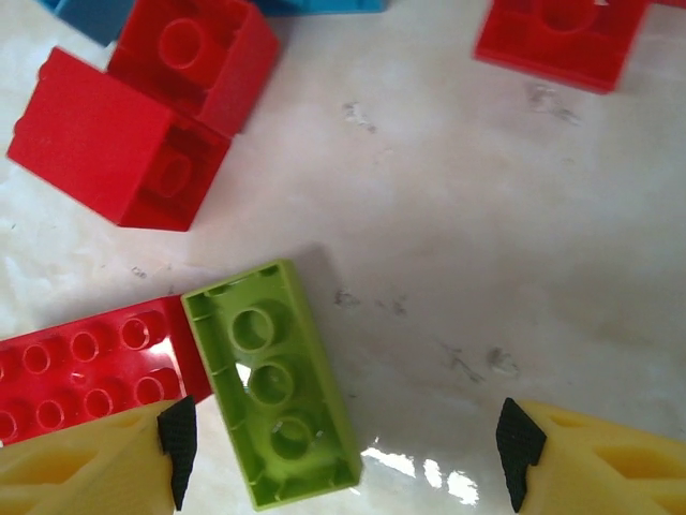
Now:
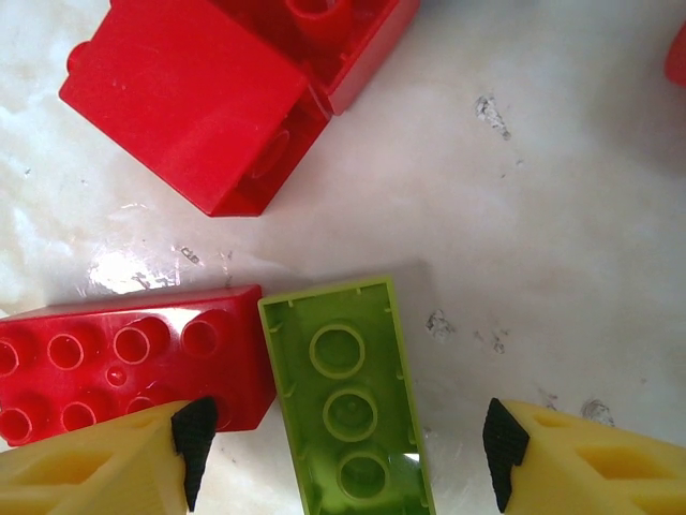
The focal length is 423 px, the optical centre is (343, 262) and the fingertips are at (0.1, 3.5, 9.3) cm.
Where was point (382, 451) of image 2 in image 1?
[307, 416]
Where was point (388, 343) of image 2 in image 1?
[291, 317]
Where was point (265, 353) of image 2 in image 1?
[192, 339]
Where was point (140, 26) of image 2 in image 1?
[55, 96]
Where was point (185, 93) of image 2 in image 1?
[90, 138]
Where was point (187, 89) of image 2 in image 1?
[91, 135]
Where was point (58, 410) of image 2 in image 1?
[36, 410]
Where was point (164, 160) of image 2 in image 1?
[82, 190]
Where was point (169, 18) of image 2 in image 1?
[74, 87]
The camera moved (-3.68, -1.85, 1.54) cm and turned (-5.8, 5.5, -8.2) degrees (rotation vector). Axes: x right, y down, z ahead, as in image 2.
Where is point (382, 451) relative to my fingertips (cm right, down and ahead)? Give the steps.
Same point in image 1: (307, 416)
Lens distortion: small
Without the rotation = (307, 416) rotated by (5.8, -5.5, 8.2) degrees = (249, 362)
Disparity in x = 249 - 382 = -133 px
Pixels from centre = 249 - 343 = -94 px
Depth = (focal length * move right - pixels from centre * move ahead) / disparity = (423 * (-3.68) - (-94) * 1.54) / (-133) = (-1556.64 - (-144.76)) / (-133) = -1411.88 / (-133) = 10.6 cm
Right of the camera = (x - centre x) * depth / focal length = (382 - 343) * 10.6 / 423 = 1.0 cm
Down from the camera = (y - centre y) * depth / focal length = (451 - 262) * 10.6 / 423 = 4.7 cm
From the fingertips = (right, down, depth) - fingertips = (1.0, 4.7, 10.6) - (0.1, 3.5, 9.3) = (0.9, 1.2, 1.3) cm
Is that point where the fingertips would close? maybe
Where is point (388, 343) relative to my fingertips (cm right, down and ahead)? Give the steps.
Same point in image 1: (291, 317)
Lens distortion: small
Without the rotation = (291, 317) rotated by (5.8, -5.5, 8.2) degrees = (245, 264)
Disparity in x = 245 - 388 = -143 px
Pixels from centre = 245 - 343 = -98 px
Depth = (focal length * move right - pixels from centre * move ahead) / disparity = (423 * (-3.68) - (-98) * 1.54) / (-143) = (-1556.64 - (-150.92)) / (-143) = -1405.72 / (-143) = 9.8 cm
Right of the camera = (x - centre x) * depth / focal length = (388 - 343) * 9.8 / 423 = 1.0 cm
Down from the camera = (y - centre y) * depth / focal length = (343 - 262) * 9.8 / 423 = 1.9 cm
From the fingertips = (right, down, depth) - fingertips = (1.0, 1.9, 9.8) - (0.1, 3.5, 9.3) = (0.9, -1.6, 0.5) cm
Is that point where the fingertips would close? maybe
